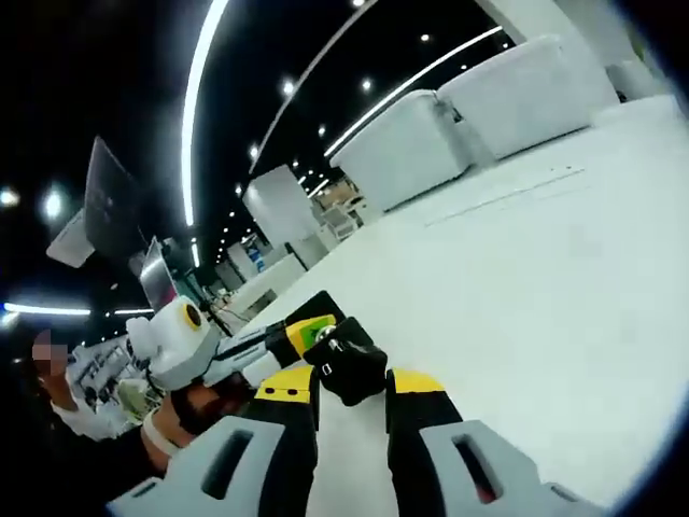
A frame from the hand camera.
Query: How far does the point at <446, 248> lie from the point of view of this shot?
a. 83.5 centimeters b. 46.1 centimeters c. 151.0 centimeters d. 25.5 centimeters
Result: d. 25.5 centimeters
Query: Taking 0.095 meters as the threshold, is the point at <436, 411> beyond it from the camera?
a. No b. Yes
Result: a. No
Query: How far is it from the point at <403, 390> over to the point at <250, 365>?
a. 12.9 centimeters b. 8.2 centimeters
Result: a. 12.9 centimeters
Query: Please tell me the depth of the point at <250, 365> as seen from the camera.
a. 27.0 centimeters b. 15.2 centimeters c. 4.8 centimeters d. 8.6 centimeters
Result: b. 15.2 centimeters
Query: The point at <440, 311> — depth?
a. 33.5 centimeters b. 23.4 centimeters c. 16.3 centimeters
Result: c. 16.3 centimeters
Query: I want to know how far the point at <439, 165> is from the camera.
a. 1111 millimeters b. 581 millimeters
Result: b. 581 millimeters
